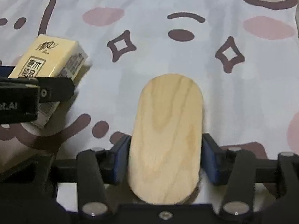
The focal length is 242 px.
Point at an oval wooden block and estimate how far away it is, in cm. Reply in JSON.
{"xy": [166, 140], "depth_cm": 12.9}
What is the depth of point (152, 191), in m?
0.111
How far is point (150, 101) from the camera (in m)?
0.147
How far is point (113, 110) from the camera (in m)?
0.184
